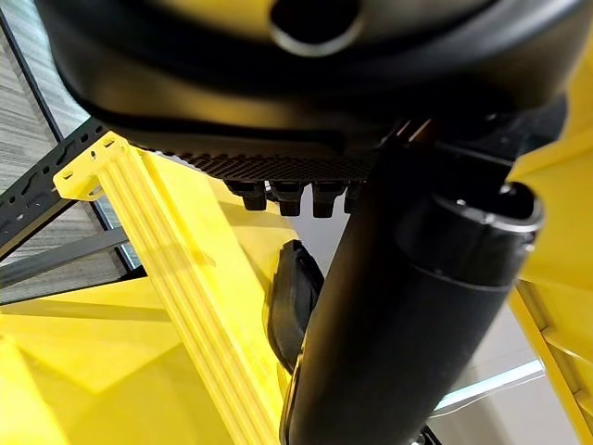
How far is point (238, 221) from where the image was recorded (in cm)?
36.0

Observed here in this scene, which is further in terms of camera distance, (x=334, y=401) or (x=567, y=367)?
(x=567, y=367)

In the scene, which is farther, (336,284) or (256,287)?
(256,287)

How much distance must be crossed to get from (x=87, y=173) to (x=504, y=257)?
0.33 meters

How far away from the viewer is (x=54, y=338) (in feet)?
1.50

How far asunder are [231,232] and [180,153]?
27.0 centimetres

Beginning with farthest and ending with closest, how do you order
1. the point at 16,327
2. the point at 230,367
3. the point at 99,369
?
the point at 99,369, the point at 16,327, the point at 230,367

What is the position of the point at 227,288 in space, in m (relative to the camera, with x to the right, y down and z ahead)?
(-0.075, 0.050, 0.252)

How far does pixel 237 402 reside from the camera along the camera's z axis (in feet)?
0.73

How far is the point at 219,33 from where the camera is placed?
38 millimetres

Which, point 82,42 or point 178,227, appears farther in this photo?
point 178,227

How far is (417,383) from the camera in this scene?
0.06m

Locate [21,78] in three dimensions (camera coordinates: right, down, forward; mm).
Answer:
(-841, -450, 798)

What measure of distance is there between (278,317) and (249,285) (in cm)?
4.6

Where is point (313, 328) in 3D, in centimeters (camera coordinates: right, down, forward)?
(0.1, 2.5, 7.3)

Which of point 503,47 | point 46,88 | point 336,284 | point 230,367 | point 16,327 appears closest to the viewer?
point 503,47

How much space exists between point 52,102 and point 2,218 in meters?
0.80

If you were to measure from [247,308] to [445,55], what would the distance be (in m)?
0.26

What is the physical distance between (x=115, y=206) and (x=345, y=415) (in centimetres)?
25.6

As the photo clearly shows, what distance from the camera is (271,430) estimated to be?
22.0cm

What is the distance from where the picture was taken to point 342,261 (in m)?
0.06

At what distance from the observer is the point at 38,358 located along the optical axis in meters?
0.41

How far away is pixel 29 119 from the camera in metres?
0.77
